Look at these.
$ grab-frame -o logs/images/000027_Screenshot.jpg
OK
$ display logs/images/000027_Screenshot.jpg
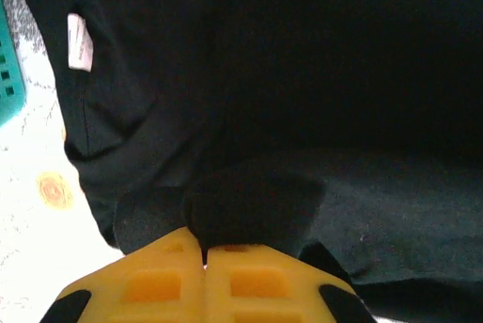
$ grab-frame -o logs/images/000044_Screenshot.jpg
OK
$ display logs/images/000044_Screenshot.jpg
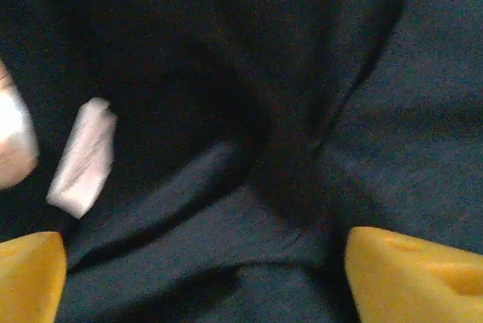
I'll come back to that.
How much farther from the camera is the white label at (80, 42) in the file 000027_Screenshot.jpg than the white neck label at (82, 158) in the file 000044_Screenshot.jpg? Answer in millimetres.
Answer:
97 millimetres
